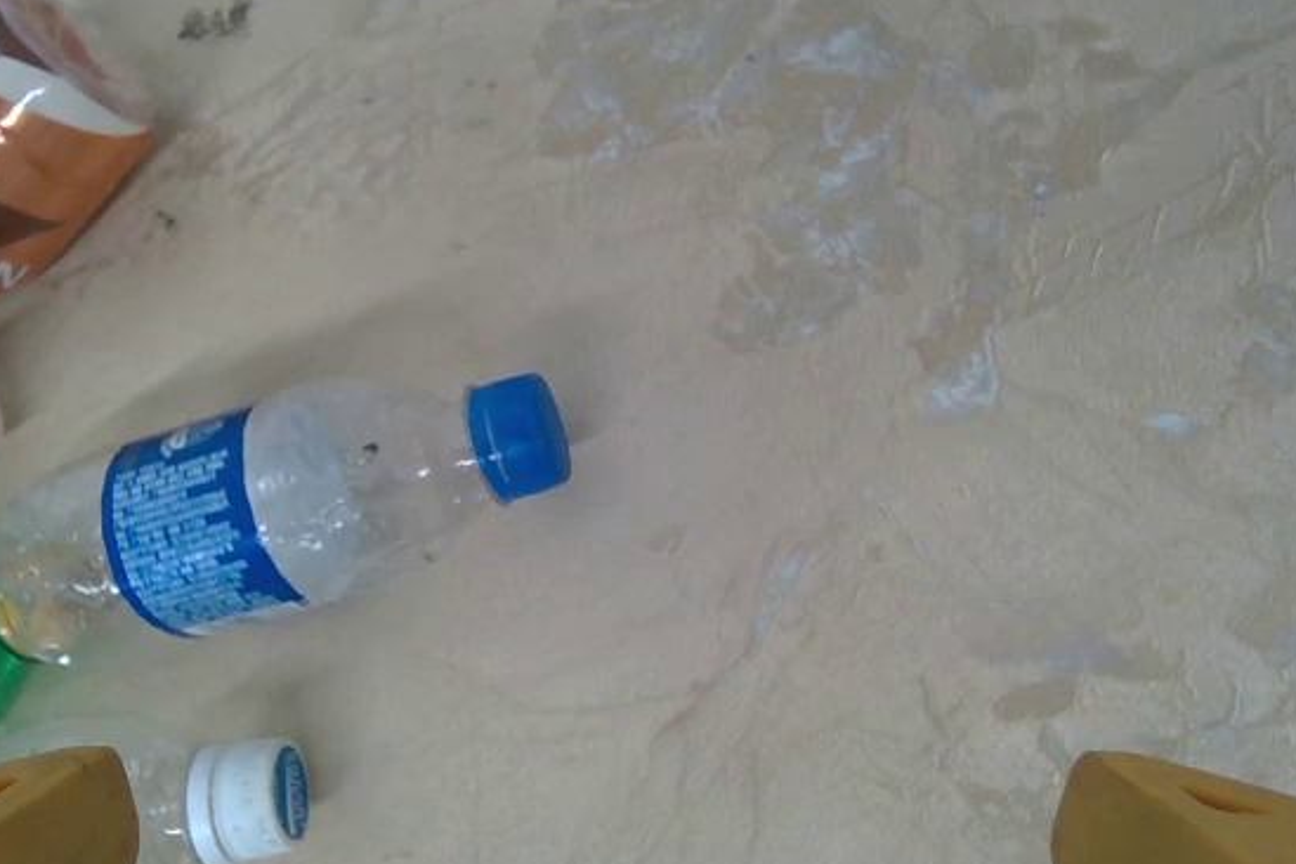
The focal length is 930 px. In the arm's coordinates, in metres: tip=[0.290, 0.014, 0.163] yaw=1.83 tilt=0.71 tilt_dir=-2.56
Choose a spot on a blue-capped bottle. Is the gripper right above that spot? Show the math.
Blue-capped bottle: pixel (286, 508)
Spot straight below the gripper: (755, 708)
Offset right in the picture ≈ -0.103 m
Offset up in the picture ≈ 0.047 m
Picture right, in the arm's axes = (cos(yaw), sin(yaw)) = (cos(1.83), sin(1.83)) = (-0.256, 0.967)
Picture up, in the arm's axes = (-sin(yaw), cos(yaw)) = (-0.967, -0.256)
Move = offset right * picture right + offset up * picture up = -0.103 * (-0.256, 0.967) + 0.047 * (-0.967, -0.256) = (-0.019, -0.112) m
Goal = tip + move = (0.290, 0.014) + (-0.019, -0.112) = (0.271, -0.098) m
Length of the move = sqrt((-0.019)^2 + (-0.112)^2) = 0.114 m
Lined up (within 0.02 m)? 0.114 >= 0.02, so no
